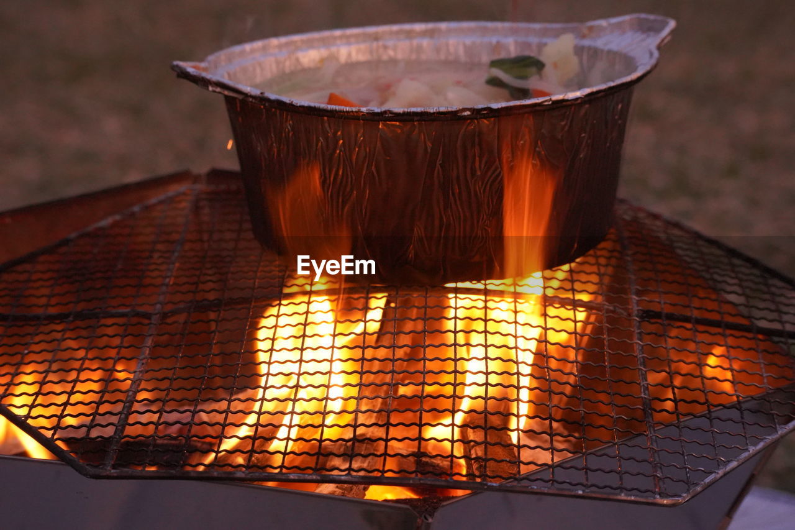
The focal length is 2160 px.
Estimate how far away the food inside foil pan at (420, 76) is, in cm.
84.6
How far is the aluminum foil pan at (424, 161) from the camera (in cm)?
79.7
